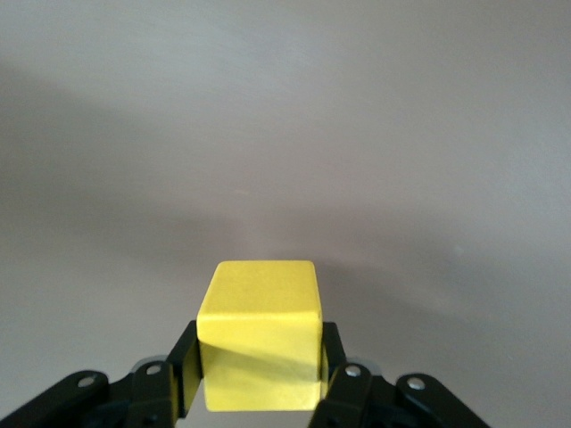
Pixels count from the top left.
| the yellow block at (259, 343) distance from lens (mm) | 135 |
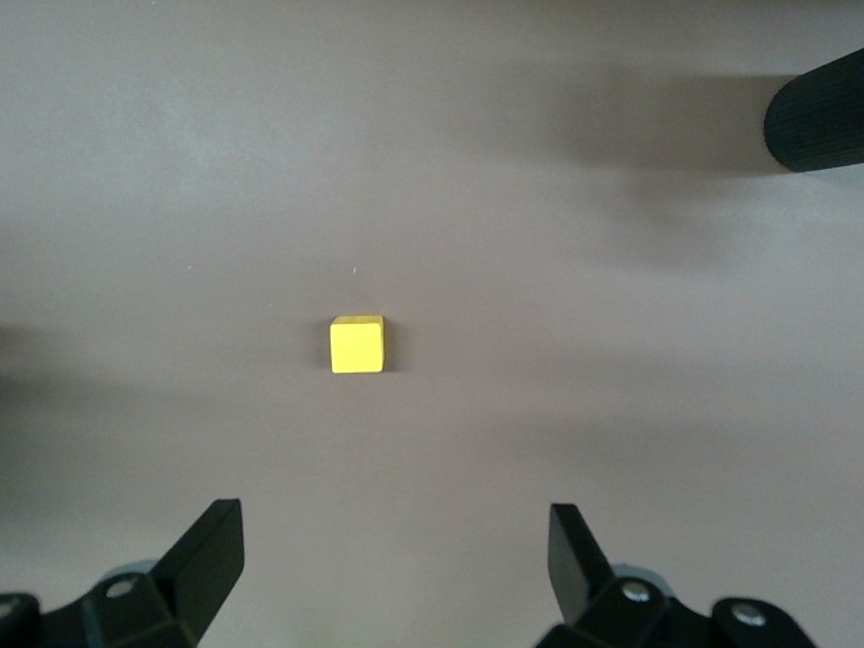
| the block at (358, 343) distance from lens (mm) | 514 |
